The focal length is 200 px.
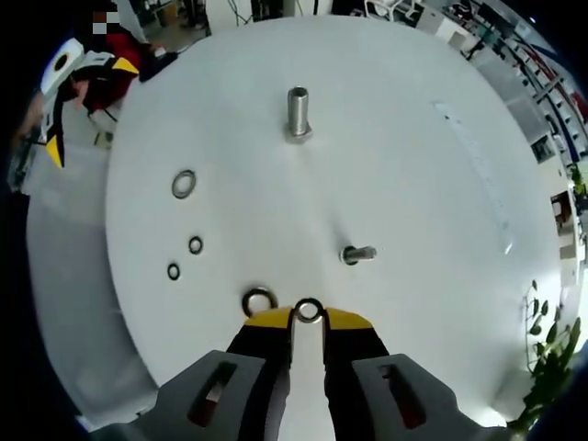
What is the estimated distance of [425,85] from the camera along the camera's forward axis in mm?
252

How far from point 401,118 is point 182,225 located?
1.038ft

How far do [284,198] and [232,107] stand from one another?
6.13 inches

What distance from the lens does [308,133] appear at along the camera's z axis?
0.20 metres

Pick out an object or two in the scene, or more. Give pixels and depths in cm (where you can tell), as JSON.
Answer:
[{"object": "large upright bolt", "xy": [298, 113], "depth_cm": 16.5}, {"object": "small upright bolt", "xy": [359, 253], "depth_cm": 15.5}, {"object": "washer", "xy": [310, 301]}]

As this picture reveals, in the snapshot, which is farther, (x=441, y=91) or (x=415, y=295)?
(x=441, y=91)

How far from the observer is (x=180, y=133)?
0.21 m

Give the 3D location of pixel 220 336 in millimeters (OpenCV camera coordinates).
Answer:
(-82, 114, 163)

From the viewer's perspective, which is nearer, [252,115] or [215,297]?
[215,297]

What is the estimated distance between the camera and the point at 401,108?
0.750ft

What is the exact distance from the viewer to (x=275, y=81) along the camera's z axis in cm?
23.1

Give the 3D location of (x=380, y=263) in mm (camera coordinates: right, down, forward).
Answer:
(80, 39, 183)

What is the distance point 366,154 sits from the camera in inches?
8.16

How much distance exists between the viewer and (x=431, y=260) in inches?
7.27

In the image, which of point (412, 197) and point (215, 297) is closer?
point (215, 297)

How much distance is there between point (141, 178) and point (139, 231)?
0.248 feet

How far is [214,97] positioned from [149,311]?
30.2cm

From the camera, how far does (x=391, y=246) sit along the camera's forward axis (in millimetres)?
187
